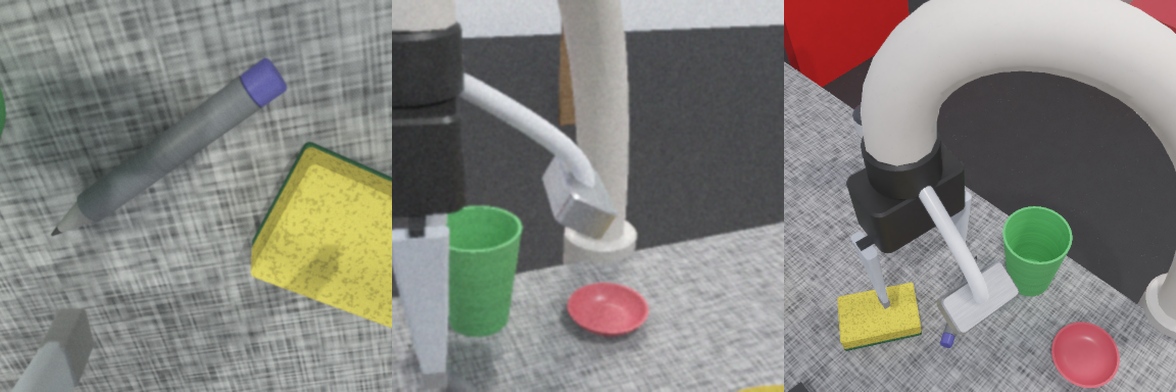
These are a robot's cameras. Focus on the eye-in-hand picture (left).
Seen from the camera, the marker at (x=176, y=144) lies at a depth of 0.20 m.
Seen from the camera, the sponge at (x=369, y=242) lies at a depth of 0.20 m.
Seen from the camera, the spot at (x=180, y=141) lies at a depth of 0.20 m.
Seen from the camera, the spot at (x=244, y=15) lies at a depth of 0.19 m.
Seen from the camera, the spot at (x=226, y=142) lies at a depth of 0.22 m.
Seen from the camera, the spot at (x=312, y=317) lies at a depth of 0.26 m.
